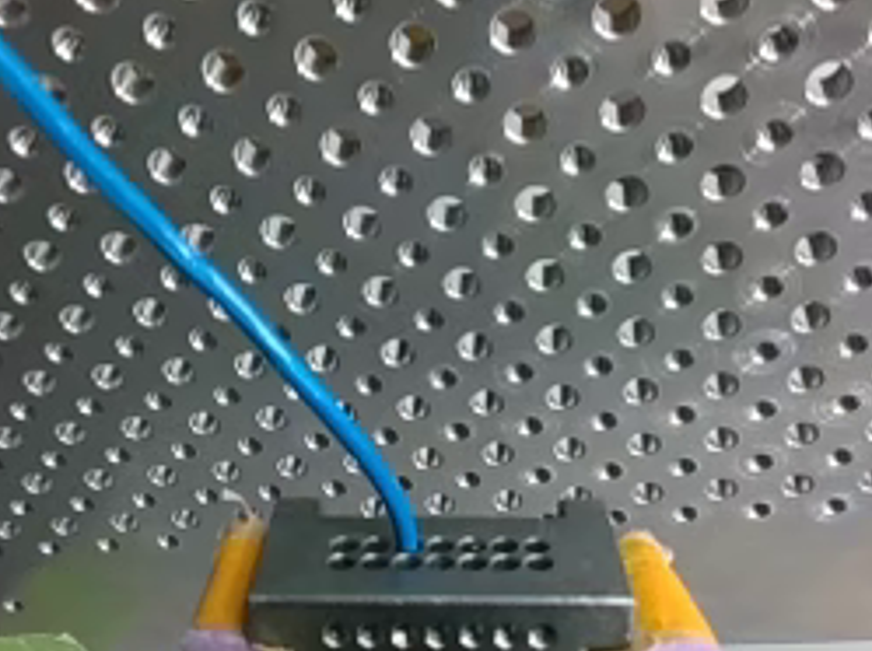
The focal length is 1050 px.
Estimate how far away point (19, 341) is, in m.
0.279
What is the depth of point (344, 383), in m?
0.279
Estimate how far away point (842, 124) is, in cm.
21.6
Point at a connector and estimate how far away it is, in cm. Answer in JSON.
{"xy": [436, 617], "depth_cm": 11.2}
